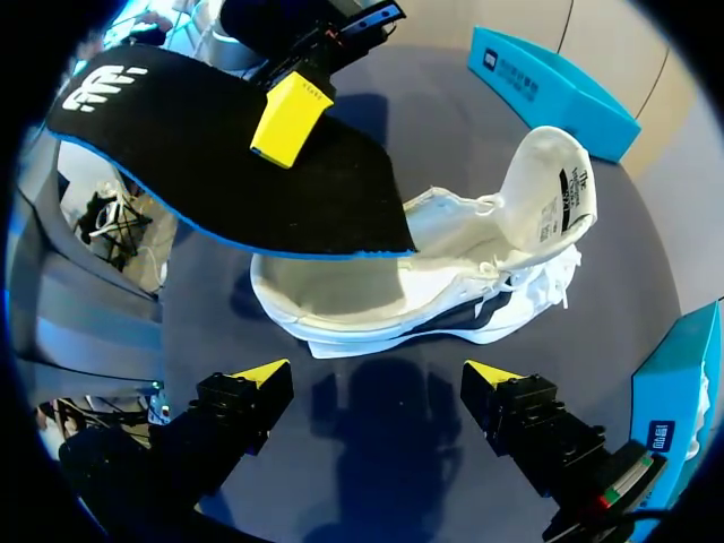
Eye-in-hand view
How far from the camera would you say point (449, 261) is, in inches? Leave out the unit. 7.6
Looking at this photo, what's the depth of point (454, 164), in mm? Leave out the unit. 281
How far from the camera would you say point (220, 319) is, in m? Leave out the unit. 0.224
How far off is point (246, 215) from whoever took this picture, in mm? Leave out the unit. 75
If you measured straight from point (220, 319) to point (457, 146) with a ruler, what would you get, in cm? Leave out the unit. 38.5
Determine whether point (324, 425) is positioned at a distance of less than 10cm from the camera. no
